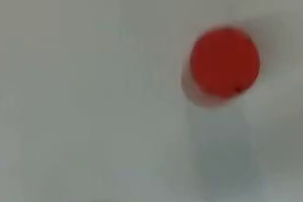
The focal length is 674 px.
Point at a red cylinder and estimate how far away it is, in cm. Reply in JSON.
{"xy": [223, 61], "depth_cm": 27.8}
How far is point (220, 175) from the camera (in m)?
0.336
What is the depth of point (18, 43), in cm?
33.3
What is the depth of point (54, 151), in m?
0.332
